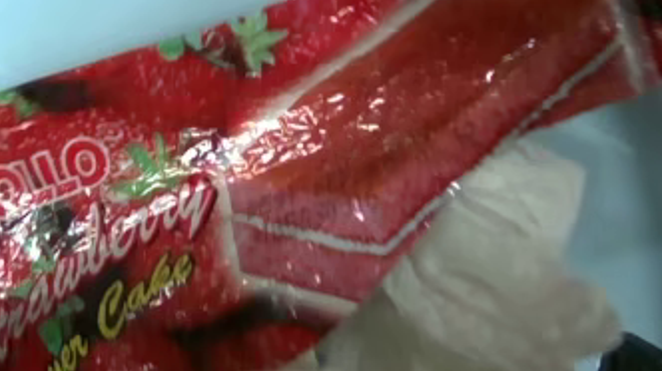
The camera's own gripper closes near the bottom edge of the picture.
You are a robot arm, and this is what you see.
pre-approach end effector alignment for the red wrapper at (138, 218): 0.020 metres left; 0.021 metres up
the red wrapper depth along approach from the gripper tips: 0.007 metres
